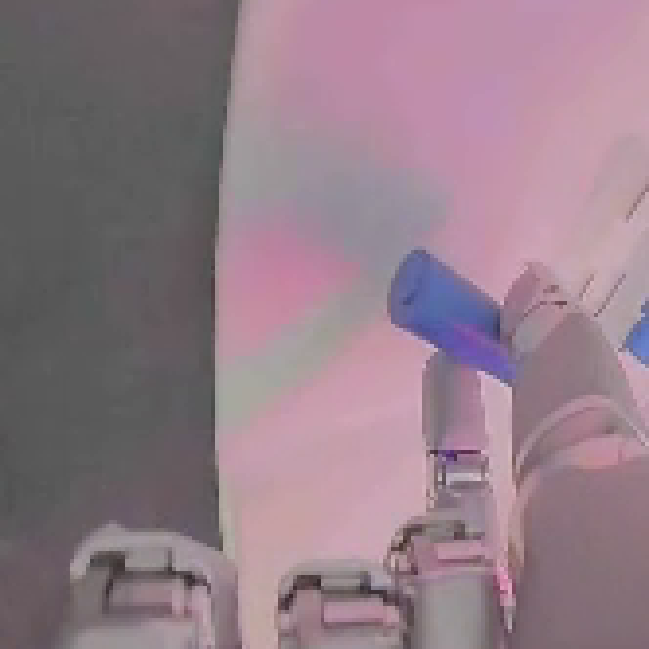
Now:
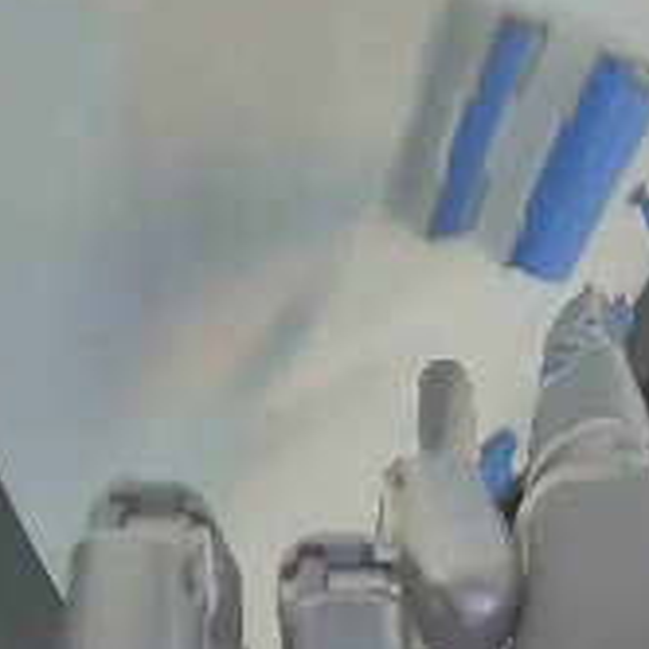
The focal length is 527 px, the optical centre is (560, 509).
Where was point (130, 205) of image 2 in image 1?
[374, 238]
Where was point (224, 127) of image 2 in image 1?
[451, 202]
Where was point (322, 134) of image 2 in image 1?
[512, 222]
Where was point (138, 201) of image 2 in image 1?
[380, 237]
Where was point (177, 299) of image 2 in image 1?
[382, 313]
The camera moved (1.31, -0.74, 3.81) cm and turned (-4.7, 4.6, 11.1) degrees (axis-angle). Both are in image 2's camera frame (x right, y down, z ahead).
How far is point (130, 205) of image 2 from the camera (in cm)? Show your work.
Same point in image 1: (374, 238)
Lens distortion: too large to triangulate
Estimated depth ≈ 7.0 cm
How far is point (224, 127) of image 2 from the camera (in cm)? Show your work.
Same point in image 1: (451, 202)
Lens distortion: too large to triangulate
Estimated depth ≈ 7.7 cm
